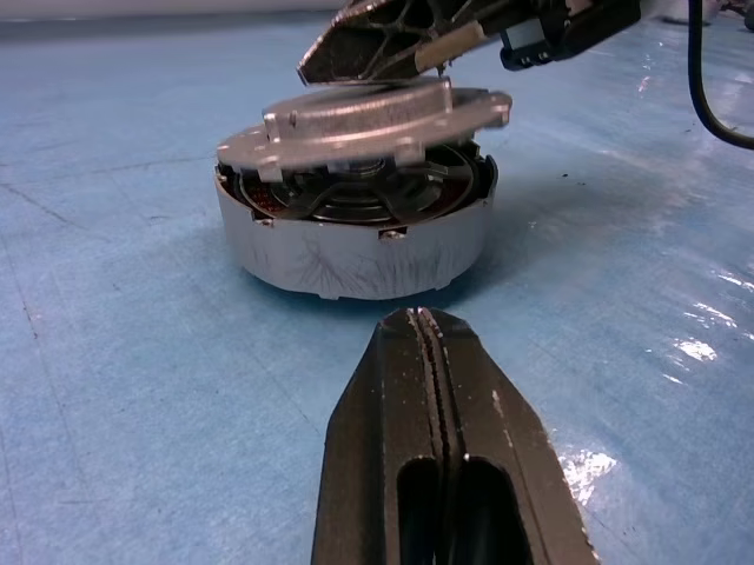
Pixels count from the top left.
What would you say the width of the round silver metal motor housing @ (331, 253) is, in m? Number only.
0.058

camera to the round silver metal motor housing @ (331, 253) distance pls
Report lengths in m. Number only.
0.130

